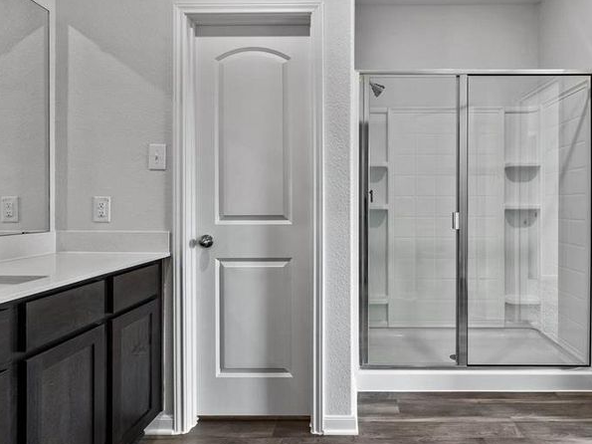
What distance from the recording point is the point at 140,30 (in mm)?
2465

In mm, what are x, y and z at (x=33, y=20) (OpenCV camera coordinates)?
(-1173, -910, 2355)

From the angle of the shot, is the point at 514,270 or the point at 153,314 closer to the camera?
the point at 153,314

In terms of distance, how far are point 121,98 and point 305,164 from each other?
94cm

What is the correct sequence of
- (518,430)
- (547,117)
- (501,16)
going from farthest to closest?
1. (501,16)
2. (547,117)
3. (518,430)

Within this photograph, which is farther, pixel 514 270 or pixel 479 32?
pixel 479 32

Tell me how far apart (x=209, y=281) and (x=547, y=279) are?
197 cm

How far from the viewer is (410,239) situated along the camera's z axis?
289cm

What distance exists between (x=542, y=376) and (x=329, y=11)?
2341 millimetres

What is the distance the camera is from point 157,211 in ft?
8.14

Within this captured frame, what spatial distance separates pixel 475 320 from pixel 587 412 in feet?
2.42

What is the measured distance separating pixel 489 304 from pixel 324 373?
1.14 meters

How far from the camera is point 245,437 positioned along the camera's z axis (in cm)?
238

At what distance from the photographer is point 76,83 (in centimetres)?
250

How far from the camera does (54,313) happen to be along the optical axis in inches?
64.6

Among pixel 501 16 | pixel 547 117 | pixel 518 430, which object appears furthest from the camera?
pixel 501 16

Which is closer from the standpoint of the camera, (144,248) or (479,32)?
(144,248)

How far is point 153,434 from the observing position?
247 cm

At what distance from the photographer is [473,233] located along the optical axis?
9.37 ft

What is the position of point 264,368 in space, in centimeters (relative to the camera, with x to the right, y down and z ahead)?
(-16, 75, 257)

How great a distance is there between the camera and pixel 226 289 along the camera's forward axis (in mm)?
2578

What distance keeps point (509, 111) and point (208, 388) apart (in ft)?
7.50

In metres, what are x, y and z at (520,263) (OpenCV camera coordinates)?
(1.35, 0.25, 2.85)
